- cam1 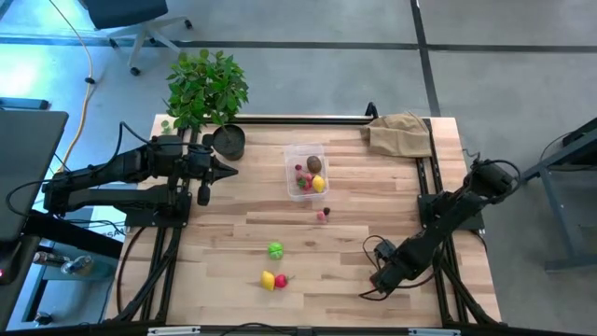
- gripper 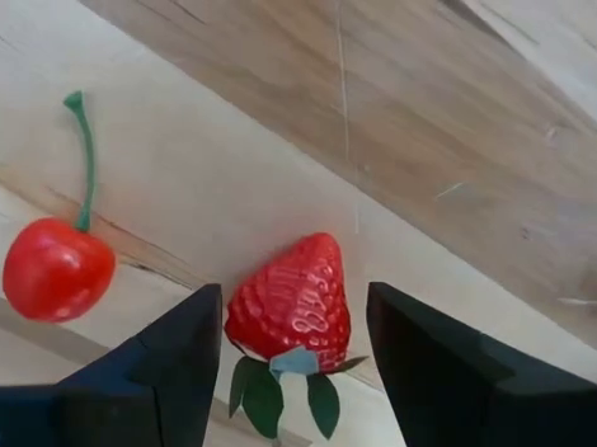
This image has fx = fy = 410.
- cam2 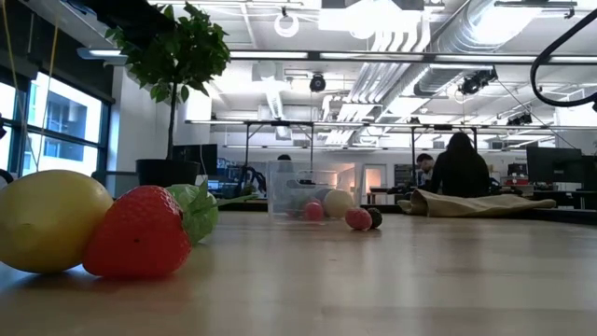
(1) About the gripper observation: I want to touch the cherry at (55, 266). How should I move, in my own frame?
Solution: left by 2.3 inches, up by 0.6 inches, back by 0.4 inches
